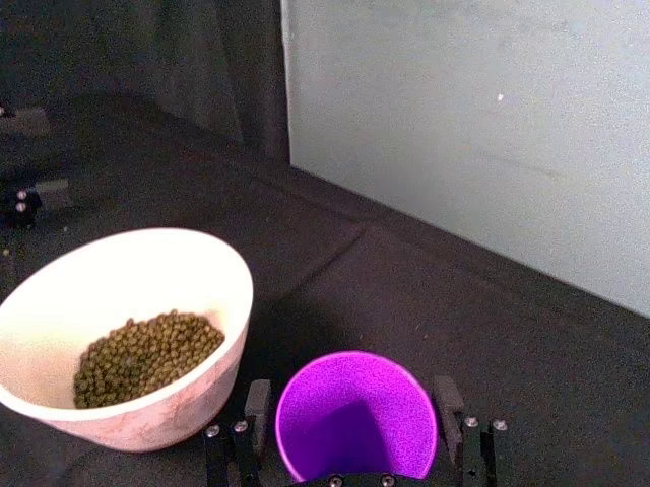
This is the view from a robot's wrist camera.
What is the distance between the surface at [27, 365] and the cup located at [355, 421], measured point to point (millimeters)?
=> My estimate is 175 mm.
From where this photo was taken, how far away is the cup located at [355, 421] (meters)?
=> That's 0.199 m.
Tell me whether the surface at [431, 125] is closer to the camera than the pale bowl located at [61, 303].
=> no
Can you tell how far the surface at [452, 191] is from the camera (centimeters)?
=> Roughly 70.1 cm.
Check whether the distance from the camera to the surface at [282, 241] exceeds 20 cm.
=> yes
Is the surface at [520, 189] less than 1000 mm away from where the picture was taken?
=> yes
